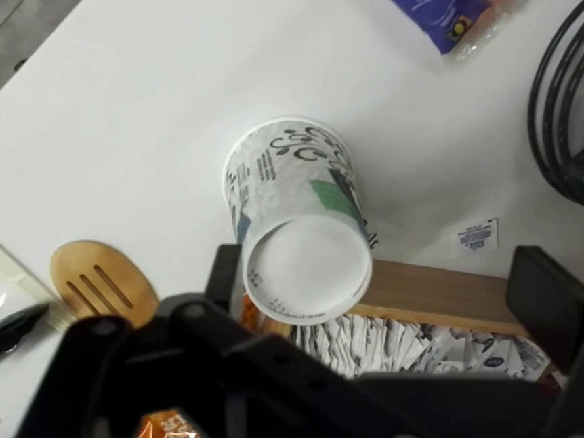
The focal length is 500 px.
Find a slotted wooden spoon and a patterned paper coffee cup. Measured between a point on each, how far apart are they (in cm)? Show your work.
Slotted wooden spoon: pixel (103, 287), depth ≈ 35.0 cm
Patterned paper coffee cup: pixel (290, 187), depth ≈ 24.3 cm
Offset in the image plane ≈ 14.4 cm
Depth offset = 35.0 - 24.3 = 10.7 cm
Distance = √(offset in the image plane² + depth offset²) = √(14.4² + 10.7²) = 17.9 cm
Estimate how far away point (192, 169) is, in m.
0.32
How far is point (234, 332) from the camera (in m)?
0.11
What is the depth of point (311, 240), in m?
0.23
